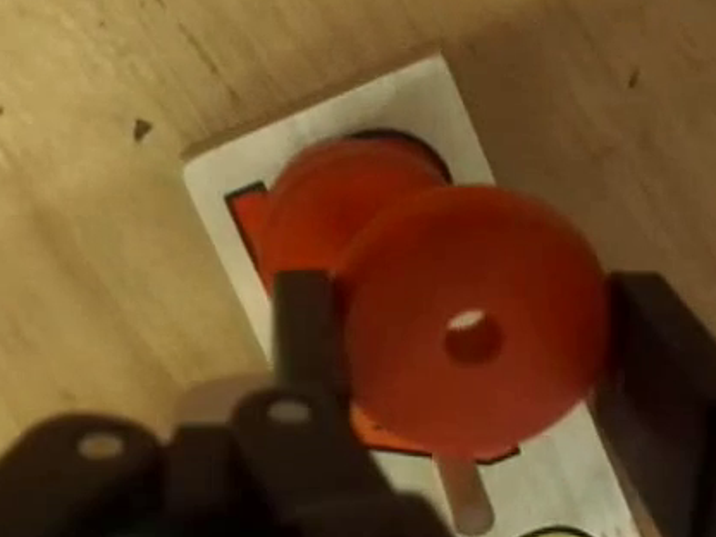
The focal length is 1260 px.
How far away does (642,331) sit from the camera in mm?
157

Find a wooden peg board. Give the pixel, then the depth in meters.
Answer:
(567,474), 0.270 meters

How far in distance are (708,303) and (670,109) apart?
4.1 centimetres

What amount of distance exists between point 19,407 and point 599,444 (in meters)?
0.120

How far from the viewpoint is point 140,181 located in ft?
0.807

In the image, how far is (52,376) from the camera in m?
0.258

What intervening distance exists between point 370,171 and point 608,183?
0.193 feet

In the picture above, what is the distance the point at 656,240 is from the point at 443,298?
0.105 m

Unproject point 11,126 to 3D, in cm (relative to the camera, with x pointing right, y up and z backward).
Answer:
(-6.8, 2.8, -24.1)

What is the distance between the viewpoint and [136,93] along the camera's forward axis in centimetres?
24.0

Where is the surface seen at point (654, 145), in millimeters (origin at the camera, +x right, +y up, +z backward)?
(57, 24, -249)

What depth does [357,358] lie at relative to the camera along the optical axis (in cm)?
16.5

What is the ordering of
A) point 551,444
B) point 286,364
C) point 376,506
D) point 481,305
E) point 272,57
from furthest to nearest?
1. point 551,444
2. point 272,57
3. point 481,305
4. point 286,364
5. point 376,506

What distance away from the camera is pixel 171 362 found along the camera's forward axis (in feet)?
0.848

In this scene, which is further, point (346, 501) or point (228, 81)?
point (228, 81)

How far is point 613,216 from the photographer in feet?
0.831

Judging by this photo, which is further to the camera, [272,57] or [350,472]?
[272,57]

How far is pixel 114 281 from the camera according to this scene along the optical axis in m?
0.252
